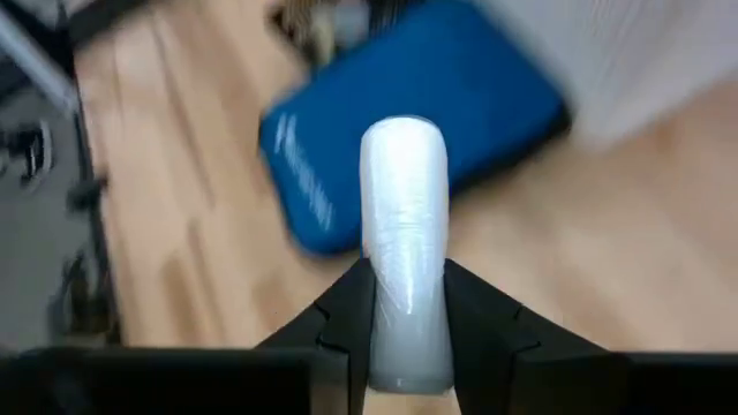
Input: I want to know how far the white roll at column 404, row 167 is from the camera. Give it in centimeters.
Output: Roughly 10.8cm.
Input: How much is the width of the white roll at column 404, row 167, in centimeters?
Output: Roughly 2.0cm.
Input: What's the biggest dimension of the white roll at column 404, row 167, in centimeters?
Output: Roughly 7.5cm.
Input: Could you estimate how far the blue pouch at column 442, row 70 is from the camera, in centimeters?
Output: Roughly 30.2cm.
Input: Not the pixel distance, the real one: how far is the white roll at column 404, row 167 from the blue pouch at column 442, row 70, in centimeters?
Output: Roughly 22.4cm.
